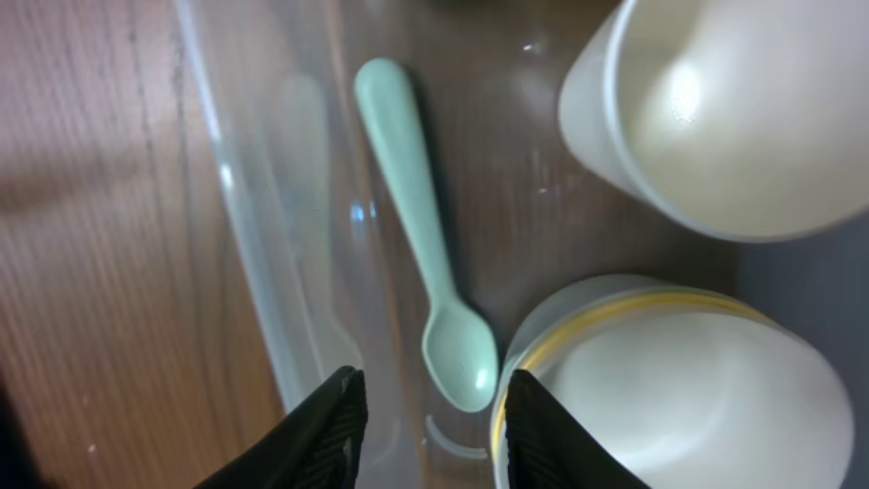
In the gripper's forward direction, the gap from the tips to the mint-green spoon measures 0.107 m.
The sideways correction needed to align the end effector with the mint-green spoon is 0.004 m to the left.
